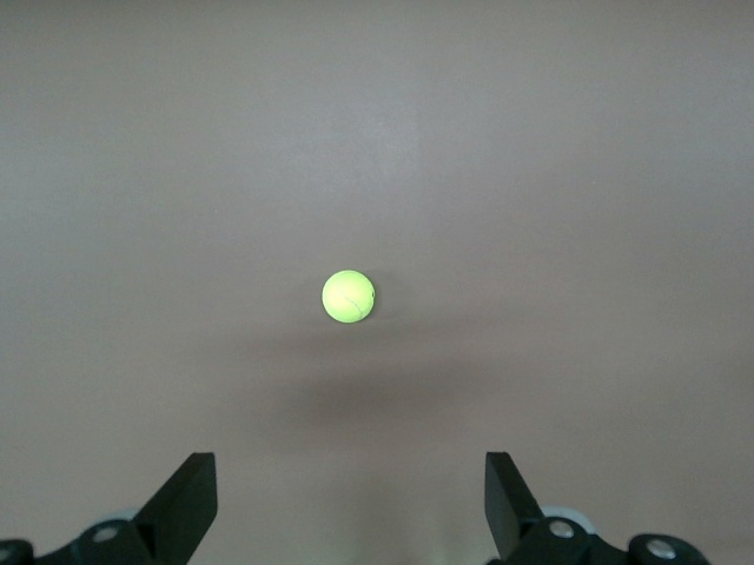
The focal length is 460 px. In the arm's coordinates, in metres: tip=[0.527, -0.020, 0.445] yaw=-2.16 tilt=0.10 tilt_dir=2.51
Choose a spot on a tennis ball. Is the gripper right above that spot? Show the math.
Tennis ball: at (349, 291)
Spot straight below the gripper: (374, 273)
Offset right in the image: about -0.029 m
Offset up in the image: about -0.012 m
Image right, in the arm's axes = (cos(yaw), sin(yaw)) = (cos(-2.16), sin(-2.16)) = (-0.556, -0.831)
Image up, in the arm's axes = (-sin(yaw), cos(yaw)) = (0.831, -0.556)
Move = offset right * image right + offset up * image up = -0.029 * (-0.556, -0.831) + (-0.012) * (0.831, -0.556) = (0.006, 0.031) m
Goal = tip + move = (0.527, -0.020) + (0.006, 0.031) = (0.533, 0.011) m
Length of the move = sqrt(0.006^2 + 0.031^2) = 0.032 m
Lined up (within 0.02 m)? 0.032 >= 0.02, so no
